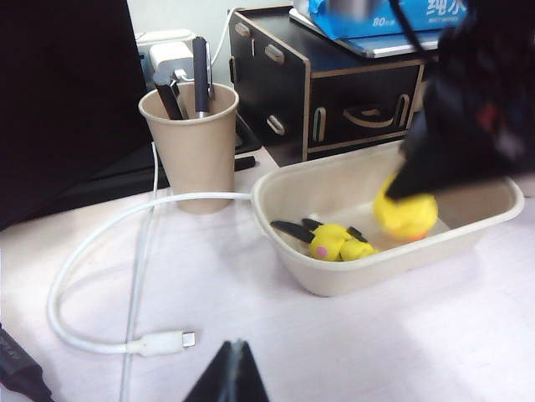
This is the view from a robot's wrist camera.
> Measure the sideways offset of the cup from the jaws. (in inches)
left 2.0 in
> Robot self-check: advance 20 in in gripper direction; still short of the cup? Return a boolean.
false
